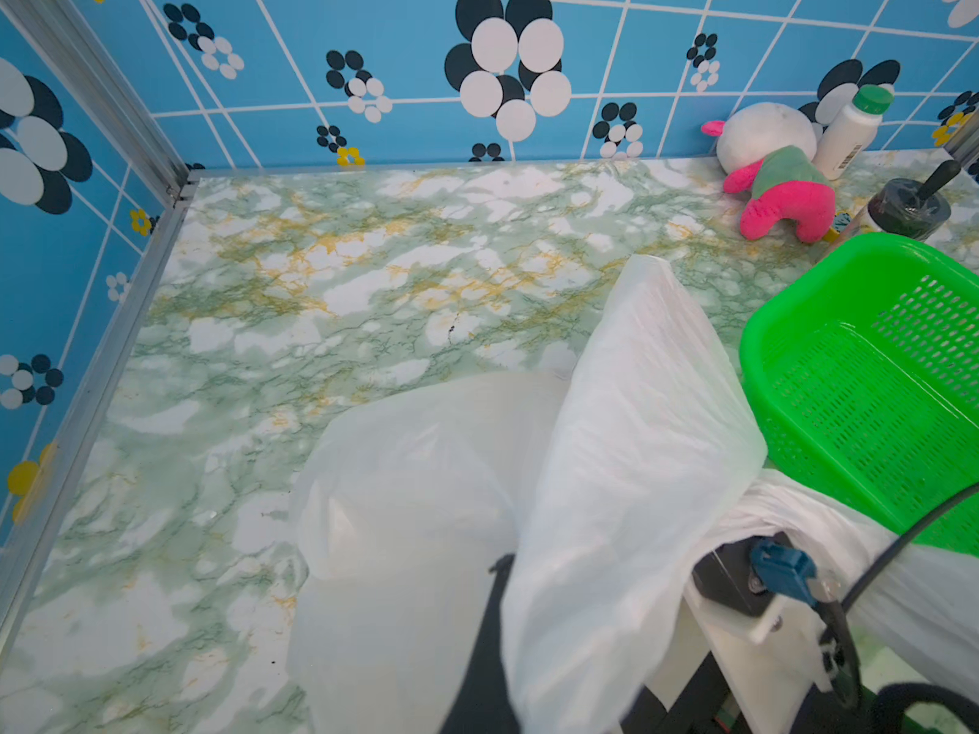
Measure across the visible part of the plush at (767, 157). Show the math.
Physical size ≈ 15.7 cm
Endpoints: (749, 106), (789, 219)
Size in pixels = √((789 - 749)² + (219 - 106)²) = 120 px
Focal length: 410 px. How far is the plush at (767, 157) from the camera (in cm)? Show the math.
Depth = focal length · physical size / size in pixels = 410 · 15.7 / 120 = 53.6 cm
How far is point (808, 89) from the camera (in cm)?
57.3
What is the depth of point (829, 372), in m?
0.429
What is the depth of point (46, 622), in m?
0.298
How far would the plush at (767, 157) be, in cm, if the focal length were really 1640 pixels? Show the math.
Depth = focal length · physical size / size in pixels = 1640 · 15.7 / 120 = 214.6 cm
